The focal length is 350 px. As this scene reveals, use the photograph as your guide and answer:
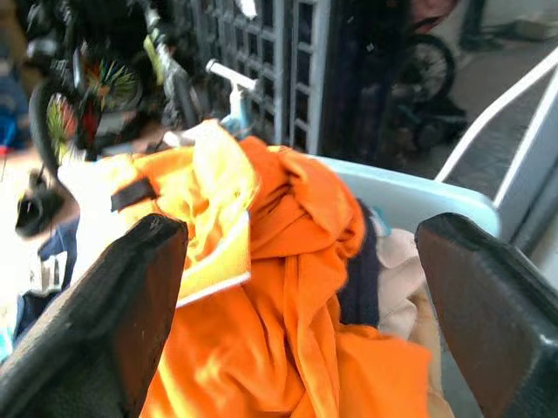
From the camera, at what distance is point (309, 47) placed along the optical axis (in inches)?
41.43

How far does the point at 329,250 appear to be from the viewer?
0.748ft

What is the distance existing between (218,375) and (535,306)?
15.8 centimetres

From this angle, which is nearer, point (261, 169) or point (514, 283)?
point (514, 283)

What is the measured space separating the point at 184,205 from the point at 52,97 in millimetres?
1275

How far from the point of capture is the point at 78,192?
0.895 feet

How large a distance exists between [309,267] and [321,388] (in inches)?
2.70

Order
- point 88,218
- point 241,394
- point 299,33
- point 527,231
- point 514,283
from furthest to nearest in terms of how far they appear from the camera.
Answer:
point 299,33, point 527,231, point 88,218, point 241,394, point 514,283

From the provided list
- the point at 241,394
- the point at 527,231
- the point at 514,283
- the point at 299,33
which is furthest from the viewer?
the point at 299,33

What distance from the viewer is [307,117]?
1158 mm

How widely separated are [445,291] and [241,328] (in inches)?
5.25

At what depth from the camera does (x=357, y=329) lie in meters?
0.23

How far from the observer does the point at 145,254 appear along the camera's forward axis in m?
0.07

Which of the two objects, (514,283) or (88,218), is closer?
(514,283)

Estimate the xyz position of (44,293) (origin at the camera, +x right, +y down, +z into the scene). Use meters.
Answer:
(-0.162, 0.061, 0.239)

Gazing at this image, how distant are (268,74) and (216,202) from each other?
44.43 inches

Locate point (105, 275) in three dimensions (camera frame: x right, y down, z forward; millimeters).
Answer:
(-33, 13, 66)

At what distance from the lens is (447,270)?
0.09m

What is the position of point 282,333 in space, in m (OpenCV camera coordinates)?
(0.001, 0.073, 0.198)

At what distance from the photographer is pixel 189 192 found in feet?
0.71

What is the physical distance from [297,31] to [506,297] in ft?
3.70

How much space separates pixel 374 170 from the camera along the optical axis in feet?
1.35

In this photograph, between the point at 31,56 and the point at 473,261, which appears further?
the point at 31,56
